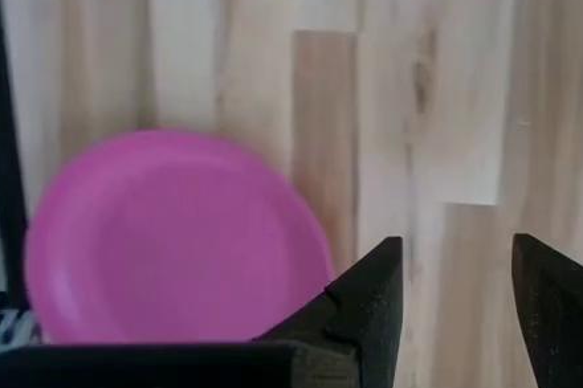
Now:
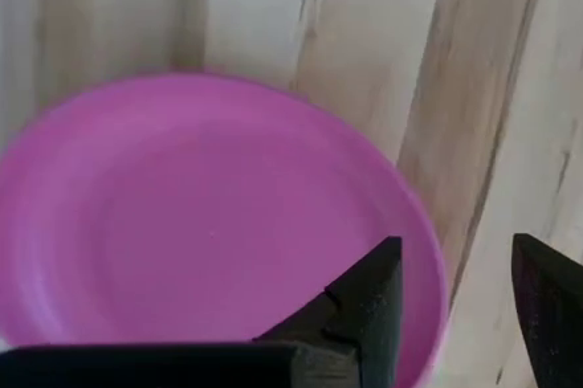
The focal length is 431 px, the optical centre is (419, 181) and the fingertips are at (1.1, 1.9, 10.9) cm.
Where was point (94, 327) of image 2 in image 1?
[109, 330]
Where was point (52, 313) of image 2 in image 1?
[80, 321]
